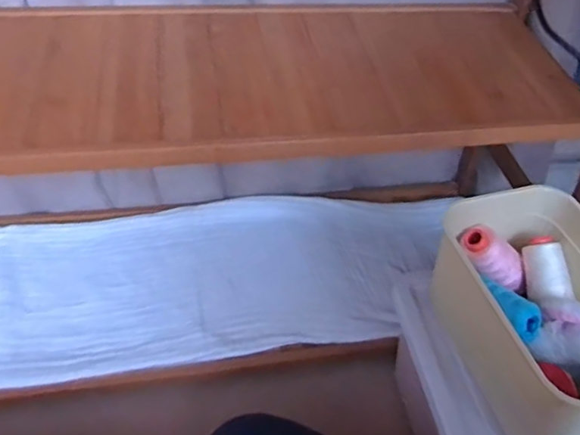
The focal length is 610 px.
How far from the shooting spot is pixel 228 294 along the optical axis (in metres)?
0.894

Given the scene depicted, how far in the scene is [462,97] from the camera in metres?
0.680

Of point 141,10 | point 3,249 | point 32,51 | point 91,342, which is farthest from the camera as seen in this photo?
point 3,249

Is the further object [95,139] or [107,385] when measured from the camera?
[107,385]

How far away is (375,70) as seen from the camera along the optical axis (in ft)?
2.299

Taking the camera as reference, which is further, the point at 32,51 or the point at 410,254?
the point at 410,254

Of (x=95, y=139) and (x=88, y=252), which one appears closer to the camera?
(x=95, y=139)

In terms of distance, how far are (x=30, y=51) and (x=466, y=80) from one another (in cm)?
49.4

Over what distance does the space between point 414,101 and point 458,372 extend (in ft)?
1.006

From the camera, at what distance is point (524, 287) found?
0.690 m

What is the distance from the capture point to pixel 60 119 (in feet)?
1.980

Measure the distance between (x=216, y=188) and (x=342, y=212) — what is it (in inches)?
8.37

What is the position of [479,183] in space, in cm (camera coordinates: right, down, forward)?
(33.8, -6.1, 106.1)

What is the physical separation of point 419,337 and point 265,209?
38.7 cm

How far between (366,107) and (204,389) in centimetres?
44.4

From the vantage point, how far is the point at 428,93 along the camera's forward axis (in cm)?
68.5

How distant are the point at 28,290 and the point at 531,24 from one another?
80.6cm

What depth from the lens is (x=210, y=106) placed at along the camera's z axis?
2.070 feet

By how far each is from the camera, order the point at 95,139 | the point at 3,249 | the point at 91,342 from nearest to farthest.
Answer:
the point at 95,139, the point at 91,342, the point at 3,249

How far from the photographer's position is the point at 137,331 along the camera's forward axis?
0.844m

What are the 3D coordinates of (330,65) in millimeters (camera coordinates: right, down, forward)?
(48, -180, 708)

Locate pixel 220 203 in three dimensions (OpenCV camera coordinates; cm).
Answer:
(-11.3, -2.3, 100.5)

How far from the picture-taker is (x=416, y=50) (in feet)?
2.447
